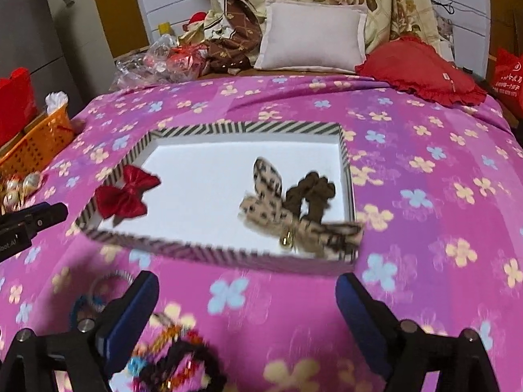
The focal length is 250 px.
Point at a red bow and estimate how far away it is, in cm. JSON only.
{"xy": [116, 201], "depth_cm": 30.1}
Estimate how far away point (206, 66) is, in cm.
87.6
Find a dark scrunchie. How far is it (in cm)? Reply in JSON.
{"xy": [154, 374], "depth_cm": 15.5}
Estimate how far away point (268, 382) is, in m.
0.153
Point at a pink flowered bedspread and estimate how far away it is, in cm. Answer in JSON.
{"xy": [449, 281], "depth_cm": 17.2}
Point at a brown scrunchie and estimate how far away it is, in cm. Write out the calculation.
Pixel: (313, 188)
Edge pixels: (291, 186), (327, 205)
Size in pixels = sqrt((327 - 291)**2 + (205 - 186)**2) = 41 px
Actual size ~ 4.5 cm
Depth = focal length * actual size / size in pixels = 250 * 4.5 / 41 = 27.4 cm
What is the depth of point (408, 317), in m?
0.163
